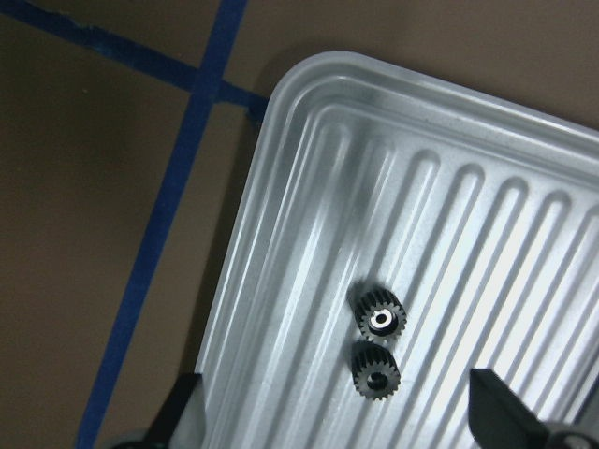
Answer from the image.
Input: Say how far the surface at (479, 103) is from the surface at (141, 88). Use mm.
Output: The distance is about 138 millimeters.
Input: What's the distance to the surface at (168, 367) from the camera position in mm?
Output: It's 212 millimeters away.
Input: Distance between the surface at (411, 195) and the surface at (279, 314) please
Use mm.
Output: Looks like 81 millimeters.
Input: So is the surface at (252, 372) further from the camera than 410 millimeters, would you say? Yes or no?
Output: No.
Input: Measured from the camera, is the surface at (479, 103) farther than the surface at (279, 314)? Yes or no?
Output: No.
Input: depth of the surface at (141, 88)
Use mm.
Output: Roughly 179 millimeters from the viewpoint.
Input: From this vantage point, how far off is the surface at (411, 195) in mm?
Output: 189 millimeters or so.
